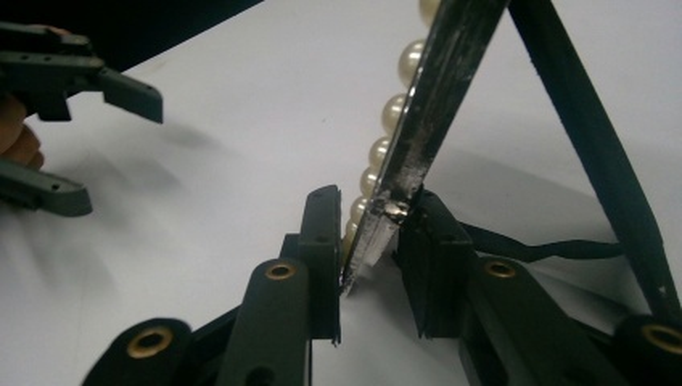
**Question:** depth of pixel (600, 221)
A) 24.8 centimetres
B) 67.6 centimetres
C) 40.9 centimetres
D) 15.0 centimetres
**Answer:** D) 15.0 centimetres

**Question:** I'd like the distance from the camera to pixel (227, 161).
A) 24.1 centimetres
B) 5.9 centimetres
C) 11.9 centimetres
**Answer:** A) 24.1 centimetres

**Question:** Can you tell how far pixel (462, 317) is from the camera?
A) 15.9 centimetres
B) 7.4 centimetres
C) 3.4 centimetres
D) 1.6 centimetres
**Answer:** B) 7.4 centimetres

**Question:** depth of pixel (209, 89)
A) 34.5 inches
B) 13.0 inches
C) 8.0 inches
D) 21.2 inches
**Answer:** B) 13.0 inches

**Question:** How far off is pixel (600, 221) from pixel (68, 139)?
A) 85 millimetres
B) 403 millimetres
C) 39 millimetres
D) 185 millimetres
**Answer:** B) 403 millimetres

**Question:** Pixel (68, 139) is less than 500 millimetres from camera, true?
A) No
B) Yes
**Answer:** B) Yes

